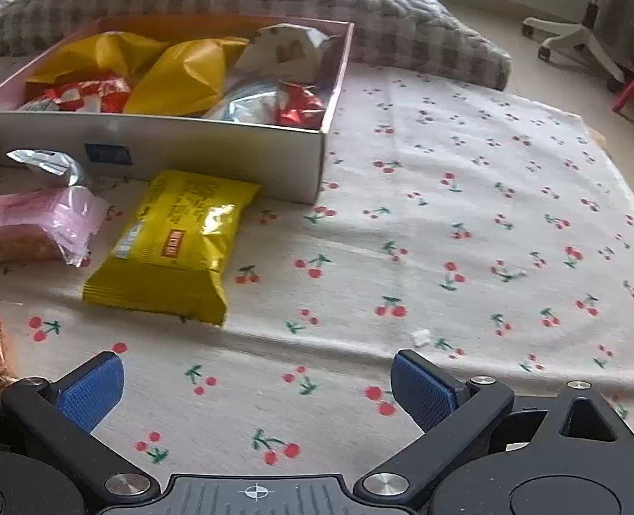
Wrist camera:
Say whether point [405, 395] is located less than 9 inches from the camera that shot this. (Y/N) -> Y
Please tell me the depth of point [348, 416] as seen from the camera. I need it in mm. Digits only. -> 160
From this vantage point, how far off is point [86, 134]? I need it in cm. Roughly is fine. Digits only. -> 22
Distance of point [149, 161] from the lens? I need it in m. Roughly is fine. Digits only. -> 0.23
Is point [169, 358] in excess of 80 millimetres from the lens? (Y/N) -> Y
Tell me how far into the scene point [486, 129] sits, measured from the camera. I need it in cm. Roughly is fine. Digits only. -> 32
